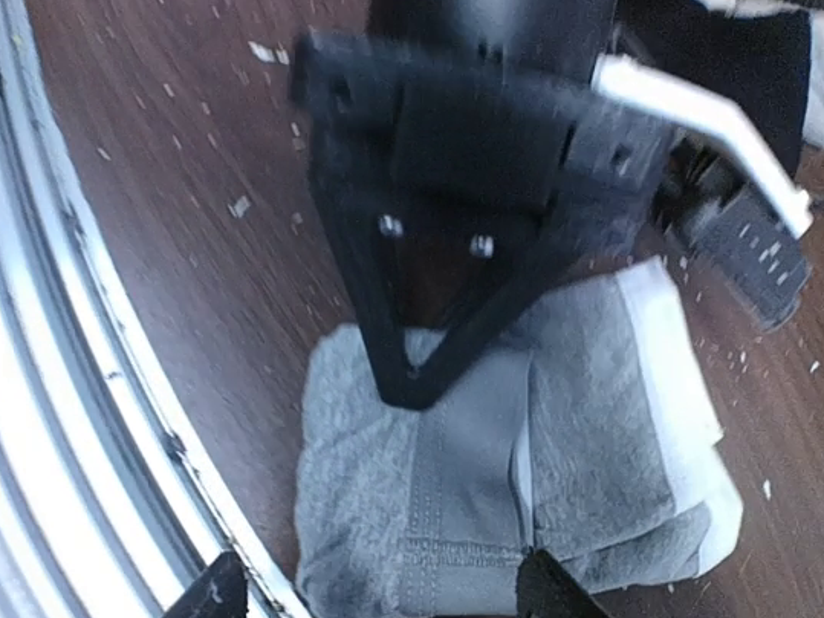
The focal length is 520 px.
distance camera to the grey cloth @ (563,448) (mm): 156
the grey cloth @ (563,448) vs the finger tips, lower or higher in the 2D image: higher
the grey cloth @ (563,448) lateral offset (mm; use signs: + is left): -59
